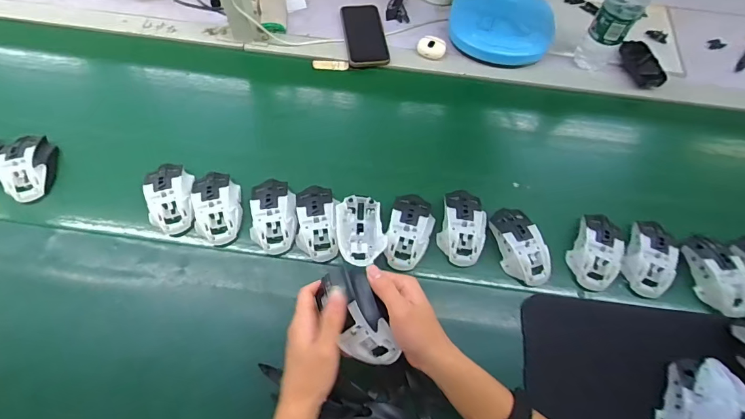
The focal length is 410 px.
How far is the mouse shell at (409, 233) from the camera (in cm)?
58.6
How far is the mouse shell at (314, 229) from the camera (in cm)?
58.6
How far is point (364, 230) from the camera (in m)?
0.559
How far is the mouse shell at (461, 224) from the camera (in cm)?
59.5
